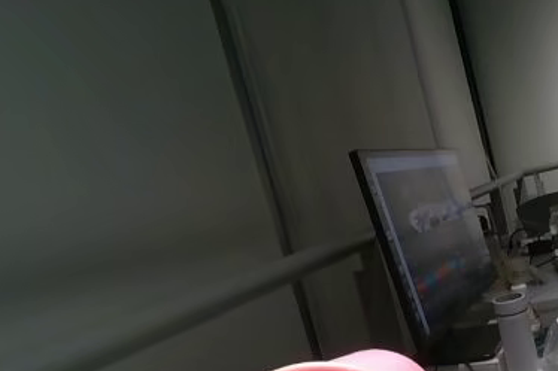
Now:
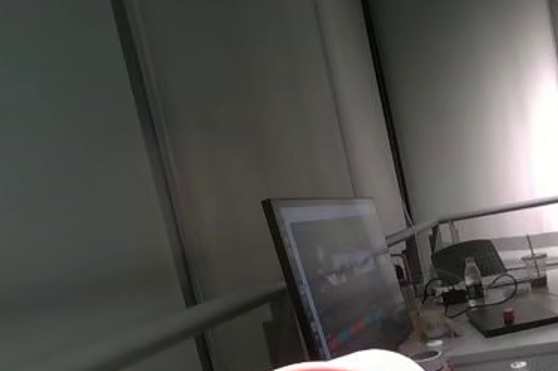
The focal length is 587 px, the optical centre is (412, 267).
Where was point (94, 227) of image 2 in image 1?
[201, 185]
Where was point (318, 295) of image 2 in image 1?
[405, 241]
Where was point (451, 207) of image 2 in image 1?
[535, 158]
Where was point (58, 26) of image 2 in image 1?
[160, 1]
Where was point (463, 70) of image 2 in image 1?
[545, 15]
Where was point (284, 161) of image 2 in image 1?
[367, 119]
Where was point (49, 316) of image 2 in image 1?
[168, 266]
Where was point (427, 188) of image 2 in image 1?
[510, 140]
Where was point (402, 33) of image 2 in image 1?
out of view
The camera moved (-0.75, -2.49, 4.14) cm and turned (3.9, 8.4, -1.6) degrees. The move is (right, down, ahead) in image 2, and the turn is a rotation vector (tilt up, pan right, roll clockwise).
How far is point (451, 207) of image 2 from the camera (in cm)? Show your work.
In image 1: (535, 158)
Lens distortion: small
With the camera's turn undone = (535, 158) rotated by (-3.9, -8.4, 1.6) degrees = (449, 203)
Shift in y = 203 - 207 = -4 px, too small to triangulate
Depth by eye ~ 329.0 cm
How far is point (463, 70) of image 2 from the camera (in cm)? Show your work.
In image 1: (545, 15)
Lens distortion: small
With the camera's turn undone = (545, 15) rotated by (-3.9, -8.4, 1.6) degrees = (461, 69)
Shift in x = 461 - 463 = -2 px, too small to triangulate
Depth by eye ~ 309.6 cm
